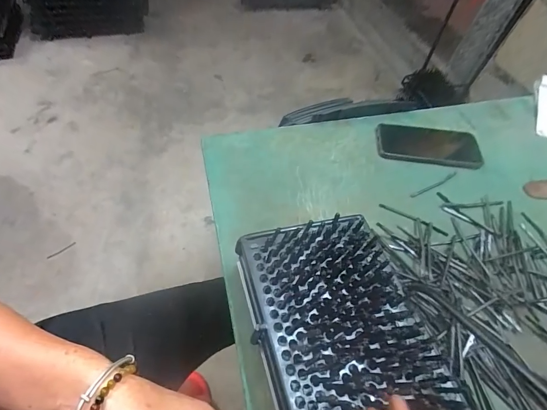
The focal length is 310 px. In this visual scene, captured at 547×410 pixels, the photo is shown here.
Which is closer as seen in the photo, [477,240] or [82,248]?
[477,240]

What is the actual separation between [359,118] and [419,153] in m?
0.119

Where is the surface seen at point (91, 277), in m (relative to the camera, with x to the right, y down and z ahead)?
(-0.615, 0.244, 0.988)

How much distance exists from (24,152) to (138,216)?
72.8 centimetres

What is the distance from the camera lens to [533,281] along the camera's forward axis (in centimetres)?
44.1

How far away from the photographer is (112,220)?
1079 millimetres

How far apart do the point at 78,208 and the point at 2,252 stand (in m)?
0.291

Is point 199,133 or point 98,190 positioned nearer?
point 98,190

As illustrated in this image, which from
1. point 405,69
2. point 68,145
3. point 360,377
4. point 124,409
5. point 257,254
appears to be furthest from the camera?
point 405,69

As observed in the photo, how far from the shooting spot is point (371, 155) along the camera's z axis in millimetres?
545

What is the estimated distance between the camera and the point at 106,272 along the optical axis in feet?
3.272

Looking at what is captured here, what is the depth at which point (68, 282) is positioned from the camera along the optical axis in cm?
97.7

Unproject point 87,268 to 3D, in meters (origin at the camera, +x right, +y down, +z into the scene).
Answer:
(-0.637, 0.216, 1.000)

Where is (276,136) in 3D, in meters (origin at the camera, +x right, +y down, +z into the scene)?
(0.003, -0.117, 0.533)

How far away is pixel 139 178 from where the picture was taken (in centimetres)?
120.1

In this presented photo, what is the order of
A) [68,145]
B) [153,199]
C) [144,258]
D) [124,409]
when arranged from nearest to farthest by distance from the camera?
[124,409] < [144,258] < [153,199] < [68,145]

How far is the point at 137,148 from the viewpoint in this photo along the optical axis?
126.4 cm

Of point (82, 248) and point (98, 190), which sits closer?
point (82, 248)

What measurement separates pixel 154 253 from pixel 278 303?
0.849m

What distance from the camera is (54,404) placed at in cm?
21.3

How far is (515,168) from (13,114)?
1.966 metres

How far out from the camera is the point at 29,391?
0.217 m

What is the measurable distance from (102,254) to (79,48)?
1.515 metres
